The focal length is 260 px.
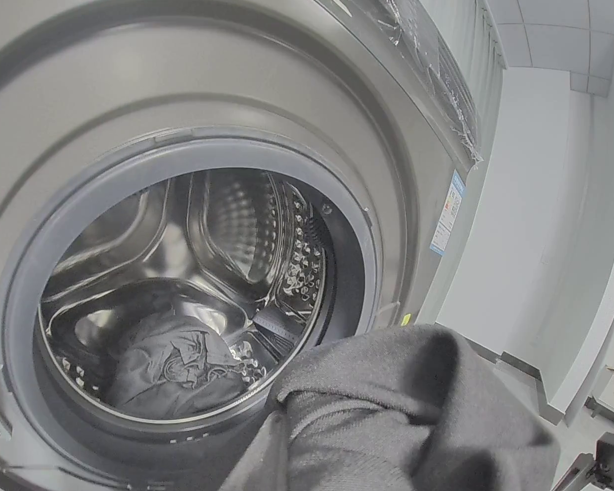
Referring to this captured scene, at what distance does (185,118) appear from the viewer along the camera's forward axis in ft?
0.39

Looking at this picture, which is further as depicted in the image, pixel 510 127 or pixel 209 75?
pixel 510 127

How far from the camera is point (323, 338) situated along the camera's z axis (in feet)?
1.01

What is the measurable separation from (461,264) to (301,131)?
254.3 cm

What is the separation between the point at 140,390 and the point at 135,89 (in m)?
0.37

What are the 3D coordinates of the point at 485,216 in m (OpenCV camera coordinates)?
(1.654, -0.305, 2.137)

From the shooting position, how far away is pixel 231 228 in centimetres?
46.4

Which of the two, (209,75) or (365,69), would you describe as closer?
(209,75)

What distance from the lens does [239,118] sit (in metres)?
0.14

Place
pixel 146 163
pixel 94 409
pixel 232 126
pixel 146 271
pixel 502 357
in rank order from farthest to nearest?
1. pixel 502 357
2. pixel 146 271
3. pixel 94 409
4. pixel 232 126
5. pixel 146 163

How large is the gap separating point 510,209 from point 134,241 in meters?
2.70

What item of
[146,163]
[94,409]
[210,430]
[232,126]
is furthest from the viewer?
[210,430]

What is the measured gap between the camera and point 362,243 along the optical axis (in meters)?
0.23

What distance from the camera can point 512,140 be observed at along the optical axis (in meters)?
2.01

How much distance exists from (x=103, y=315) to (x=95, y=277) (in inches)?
3.00

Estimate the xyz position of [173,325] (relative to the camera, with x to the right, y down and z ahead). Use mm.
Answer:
(-209, 122, 359)

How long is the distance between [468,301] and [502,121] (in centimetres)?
179.4

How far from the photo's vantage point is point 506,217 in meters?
2.02

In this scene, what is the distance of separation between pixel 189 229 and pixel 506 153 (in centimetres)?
279.2

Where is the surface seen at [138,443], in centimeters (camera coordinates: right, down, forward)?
(-16.9, 19.5, 18.0)

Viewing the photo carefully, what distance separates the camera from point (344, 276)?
274 millimetres

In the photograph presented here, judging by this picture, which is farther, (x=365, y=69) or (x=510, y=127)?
(x=510, y=127)

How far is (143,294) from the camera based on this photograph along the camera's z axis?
0.38m
